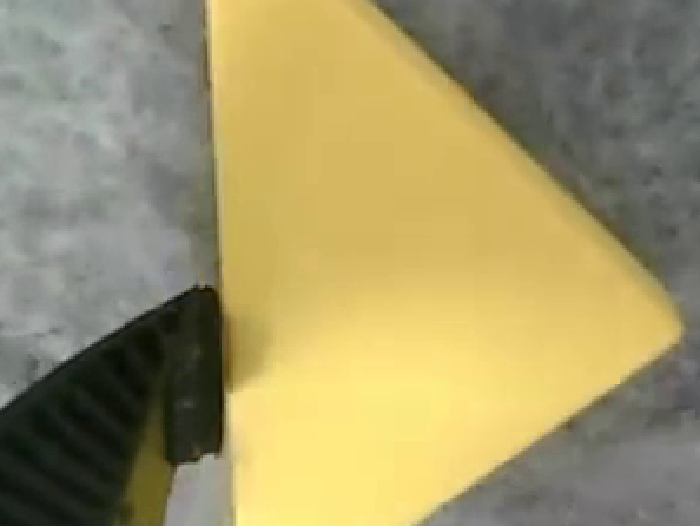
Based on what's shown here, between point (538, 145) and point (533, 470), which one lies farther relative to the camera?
point (533, 470)

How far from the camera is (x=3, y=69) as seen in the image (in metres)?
0.109

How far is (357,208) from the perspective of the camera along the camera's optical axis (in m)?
0.108

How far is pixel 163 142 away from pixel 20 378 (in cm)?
3.7

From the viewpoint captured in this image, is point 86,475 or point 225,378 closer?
point 86,475

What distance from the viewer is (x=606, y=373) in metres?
0.117

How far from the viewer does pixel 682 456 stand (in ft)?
0.455

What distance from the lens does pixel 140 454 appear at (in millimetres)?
101

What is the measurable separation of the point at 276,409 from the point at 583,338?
0.035 metres

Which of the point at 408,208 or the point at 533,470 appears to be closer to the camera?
the point at 408,208

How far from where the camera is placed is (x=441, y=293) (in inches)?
4.42

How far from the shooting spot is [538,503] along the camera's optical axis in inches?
5.62

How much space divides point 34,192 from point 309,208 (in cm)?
3.2

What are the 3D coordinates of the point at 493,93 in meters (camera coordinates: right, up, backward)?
(0.015, 0.018, -0.112)

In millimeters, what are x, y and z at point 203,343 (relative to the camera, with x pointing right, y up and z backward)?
(-16, -8, -114)

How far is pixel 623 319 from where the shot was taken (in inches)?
4.49

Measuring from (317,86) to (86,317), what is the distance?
0.144ft

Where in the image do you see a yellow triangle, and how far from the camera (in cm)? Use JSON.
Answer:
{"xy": [399, 326], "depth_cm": 11.5}
